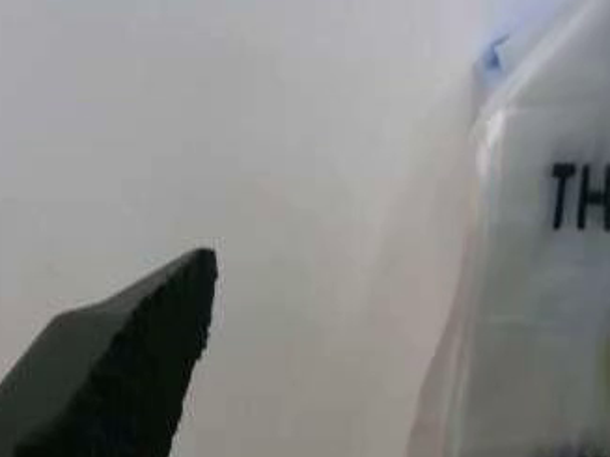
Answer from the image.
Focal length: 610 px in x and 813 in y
Relative to the camera, point 592,411 sits at a depth of 37 cm.
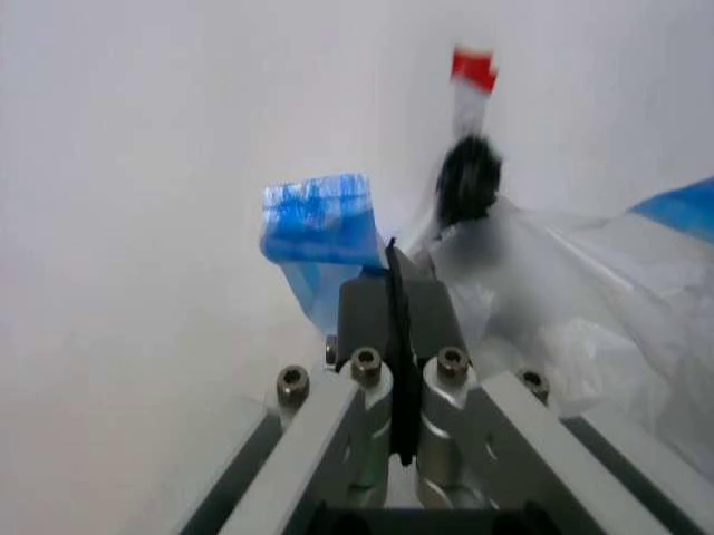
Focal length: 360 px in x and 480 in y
Relative to the camera, point 164,139 sits at a depth of 41 cm.
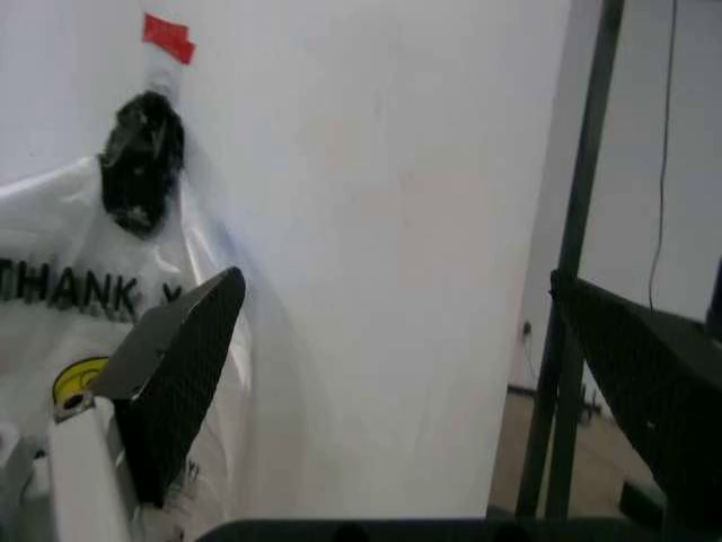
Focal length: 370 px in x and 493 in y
Relative to the camera, point 26,302 sits at a depth of 39 cm.
